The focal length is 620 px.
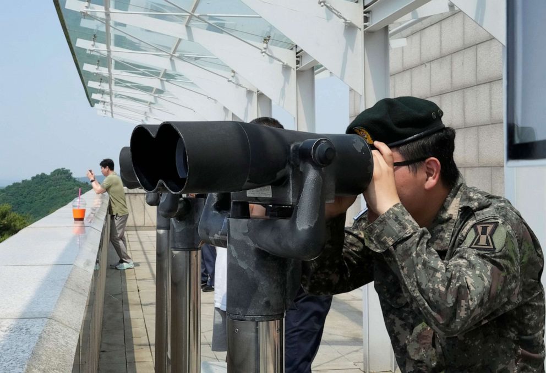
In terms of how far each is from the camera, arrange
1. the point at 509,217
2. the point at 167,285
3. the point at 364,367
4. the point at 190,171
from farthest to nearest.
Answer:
the point at 364,367
the point at 167,285
the point at 509,217
the point at 190,171

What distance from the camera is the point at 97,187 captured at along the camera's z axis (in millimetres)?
12820

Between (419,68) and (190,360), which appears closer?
(190,360)

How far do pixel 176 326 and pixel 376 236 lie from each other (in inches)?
70.7

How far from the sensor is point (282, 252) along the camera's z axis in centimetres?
125

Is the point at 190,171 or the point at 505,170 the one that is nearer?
the point at 190,171

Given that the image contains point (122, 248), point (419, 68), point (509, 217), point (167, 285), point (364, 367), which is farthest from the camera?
point (122, 248)

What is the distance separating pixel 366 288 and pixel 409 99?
12.5 feet

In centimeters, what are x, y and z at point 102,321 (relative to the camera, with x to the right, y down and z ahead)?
(-197, 155, 720)

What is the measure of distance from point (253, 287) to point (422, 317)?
65cm

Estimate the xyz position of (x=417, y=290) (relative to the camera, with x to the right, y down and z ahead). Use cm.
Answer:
(34, 24, 146)

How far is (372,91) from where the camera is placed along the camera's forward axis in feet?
18.1

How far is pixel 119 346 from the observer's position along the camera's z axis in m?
6.69

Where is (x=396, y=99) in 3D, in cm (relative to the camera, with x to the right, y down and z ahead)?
(35, -25, 179)

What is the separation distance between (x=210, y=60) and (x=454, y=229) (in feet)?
30.8

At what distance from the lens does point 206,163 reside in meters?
1.16

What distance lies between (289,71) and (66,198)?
7.44 m

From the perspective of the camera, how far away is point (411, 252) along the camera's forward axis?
149 cm

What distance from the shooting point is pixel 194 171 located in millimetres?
1150

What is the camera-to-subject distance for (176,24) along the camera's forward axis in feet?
30.4

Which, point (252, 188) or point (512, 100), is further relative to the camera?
point (512, 100)

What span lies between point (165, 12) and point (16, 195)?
15.8 m

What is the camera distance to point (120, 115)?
25.9 meters
